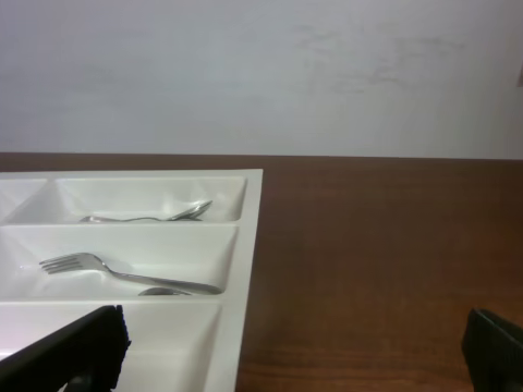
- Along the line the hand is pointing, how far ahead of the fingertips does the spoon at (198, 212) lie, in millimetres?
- 329 mm.
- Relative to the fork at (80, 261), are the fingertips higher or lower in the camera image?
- Lower.
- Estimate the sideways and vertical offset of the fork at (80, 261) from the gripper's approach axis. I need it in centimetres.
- Left by 21.7 cm, then down by 14.0 cm.
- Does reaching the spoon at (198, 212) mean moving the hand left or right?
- Left.
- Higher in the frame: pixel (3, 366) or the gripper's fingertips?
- The gripper's fingertips.
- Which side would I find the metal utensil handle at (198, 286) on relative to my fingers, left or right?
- Left.
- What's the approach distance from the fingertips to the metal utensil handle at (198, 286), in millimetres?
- 197 mm.
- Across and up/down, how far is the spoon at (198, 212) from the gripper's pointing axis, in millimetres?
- Left by 120 mm, then down by 138 mm.
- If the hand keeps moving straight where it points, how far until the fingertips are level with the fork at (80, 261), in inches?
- 8.8 in.
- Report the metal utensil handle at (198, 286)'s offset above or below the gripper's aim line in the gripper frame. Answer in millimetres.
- Down by 148 mm.
